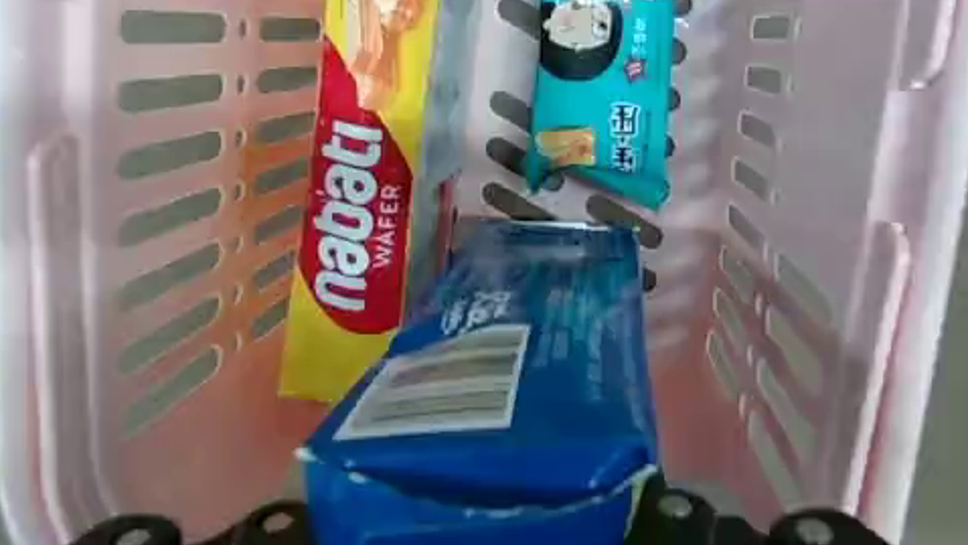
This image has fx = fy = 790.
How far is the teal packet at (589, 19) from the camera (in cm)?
26.5
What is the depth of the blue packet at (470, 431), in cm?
12.0
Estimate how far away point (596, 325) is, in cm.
17.0
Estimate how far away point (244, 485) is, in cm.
22.1
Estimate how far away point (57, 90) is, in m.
0.167
